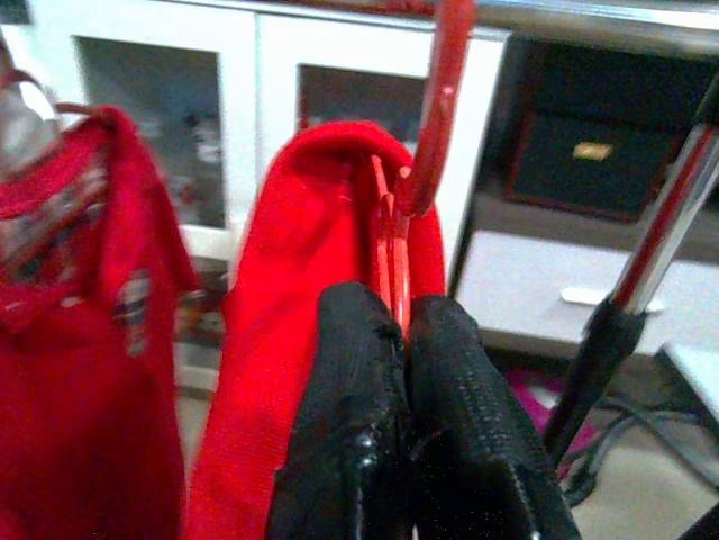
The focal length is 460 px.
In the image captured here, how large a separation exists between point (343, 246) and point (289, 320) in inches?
1.11

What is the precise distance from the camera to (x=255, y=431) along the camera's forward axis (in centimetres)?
11.4

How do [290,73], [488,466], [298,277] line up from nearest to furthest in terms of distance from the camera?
[488,466]
[298,277]
[290,73]

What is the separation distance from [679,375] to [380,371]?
1.253ft

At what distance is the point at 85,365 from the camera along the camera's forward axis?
356 mm

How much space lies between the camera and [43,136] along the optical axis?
358mm

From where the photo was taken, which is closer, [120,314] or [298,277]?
[298,277]

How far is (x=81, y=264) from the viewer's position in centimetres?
37.3

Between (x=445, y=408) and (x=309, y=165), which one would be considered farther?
(x=309, y=165)

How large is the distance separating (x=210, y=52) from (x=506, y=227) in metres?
0.590

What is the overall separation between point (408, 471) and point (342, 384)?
1.5 cm

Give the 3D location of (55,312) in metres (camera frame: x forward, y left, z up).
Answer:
(0.319, 0.208, -0.034)

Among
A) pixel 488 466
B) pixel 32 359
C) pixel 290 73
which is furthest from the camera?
pixel 290 73

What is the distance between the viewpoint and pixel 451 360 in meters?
0.069

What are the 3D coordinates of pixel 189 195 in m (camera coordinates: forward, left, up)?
(0.887, 0.320, 0.133)

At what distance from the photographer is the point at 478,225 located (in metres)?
0.848

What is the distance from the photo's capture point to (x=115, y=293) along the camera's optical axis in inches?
15.12

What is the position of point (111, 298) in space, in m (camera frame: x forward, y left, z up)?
(0.381, 0.202, -0.029)

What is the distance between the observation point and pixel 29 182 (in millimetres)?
343

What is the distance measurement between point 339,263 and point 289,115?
0.668 m

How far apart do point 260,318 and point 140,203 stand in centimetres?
34.6

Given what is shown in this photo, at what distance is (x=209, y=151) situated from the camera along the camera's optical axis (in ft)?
2.739

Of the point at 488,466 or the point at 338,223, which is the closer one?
the point at 488,466
